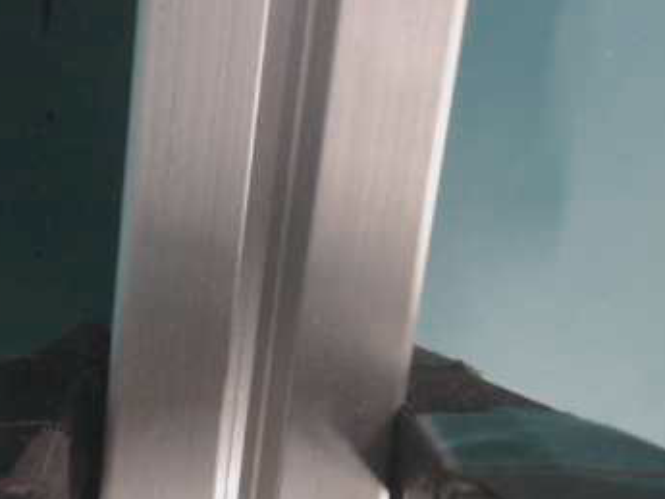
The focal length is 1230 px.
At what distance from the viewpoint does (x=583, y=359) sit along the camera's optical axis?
0.610 ft

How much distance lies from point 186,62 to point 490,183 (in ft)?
0.249

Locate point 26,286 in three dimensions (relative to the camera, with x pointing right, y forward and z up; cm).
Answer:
(-4.4, 17.6, -0.5)

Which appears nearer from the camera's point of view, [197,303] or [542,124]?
[197,303]

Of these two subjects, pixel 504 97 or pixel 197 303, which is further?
pixel 504 97

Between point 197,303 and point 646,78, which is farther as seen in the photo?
point 646,78

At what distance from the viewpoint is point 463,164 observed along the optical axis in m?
0.177

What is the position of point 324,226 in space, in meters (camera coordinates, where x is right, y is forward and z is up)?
(-0.001, 0.116, 0.002)

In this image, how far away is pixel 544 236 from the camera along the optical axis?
18.1 cm

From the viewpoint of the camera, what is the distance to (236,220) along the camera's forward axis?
4.56 inches

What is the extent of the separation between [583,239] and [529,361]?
0.020 m

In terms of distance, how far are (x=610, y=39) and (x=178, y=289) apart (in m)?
0.086

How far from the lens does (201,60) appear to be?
11.2 centimetres

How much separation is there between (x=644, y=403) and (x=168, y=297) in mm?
98

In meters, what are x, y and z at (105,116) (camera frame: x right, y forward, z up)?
(-0.031, 0.169, 0.018)

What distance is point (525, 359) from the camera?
18.5 cm

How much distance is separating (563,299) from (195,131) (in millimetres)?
86

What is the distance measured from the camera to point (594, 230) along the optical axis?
18.2cm

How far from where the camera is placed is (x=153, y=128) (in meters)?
0.112

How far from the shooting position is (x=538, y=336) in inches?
7.26

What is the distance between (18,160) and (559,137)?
77 mm
